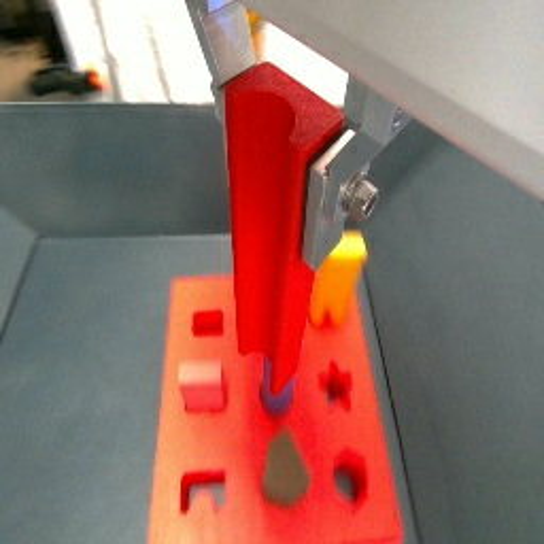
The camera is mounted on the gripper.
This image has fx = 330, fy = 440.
whether the surface at column 219, row 245 is farther from the viewer than the surface at column 421, row 370
True or false?
True
Could you estimate how far the surface at column 92, row 436 is from the camera? Roughly is fine.
38 cm
how far away is the surface at column 226, row 336 from the camera in this shot
Roughly is fine.
38 cm
what depth is the surface at column 404, row 179 at
Roughly is fine.
48 cm
Estimate the distance from the camera to the surface at column 351, row 243. Roughly is fine.
32 cm
